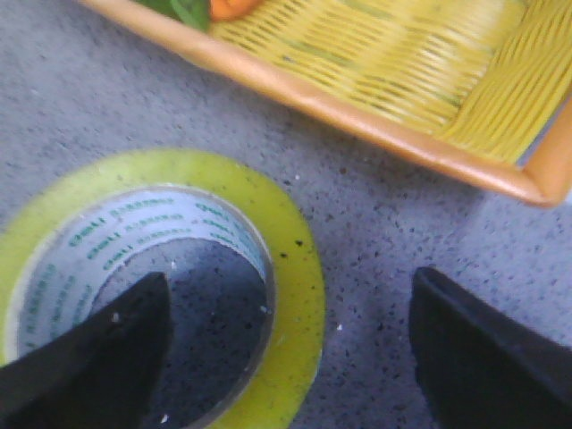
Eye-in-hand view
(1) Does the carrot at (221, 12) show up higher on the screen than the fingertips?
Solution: Yes.
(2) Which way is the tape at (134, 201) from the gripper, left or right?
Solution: Left.
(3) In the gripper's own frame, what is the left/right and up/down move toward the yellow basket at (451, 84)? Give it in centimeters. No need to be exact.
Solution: Right by 8 cm / up by 5 cm.
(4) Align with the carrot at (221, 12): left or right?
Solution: Left.
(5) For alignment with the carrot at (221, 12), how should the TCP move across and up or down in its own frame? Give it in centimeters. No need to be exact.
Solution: Left by 3 cm / up by 8 cm.
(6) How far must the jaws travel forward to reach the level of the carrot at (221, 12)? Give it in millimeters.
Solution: 152 mm.
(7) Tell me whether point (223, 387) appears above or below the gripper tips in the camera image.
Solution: Below.
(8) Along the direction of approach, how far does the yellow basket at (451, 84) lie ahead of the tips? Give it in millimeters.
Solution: 116 mm.
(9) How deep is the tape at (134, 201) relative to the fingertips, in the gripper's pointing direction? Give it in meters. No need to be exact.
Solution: 0.05 m.
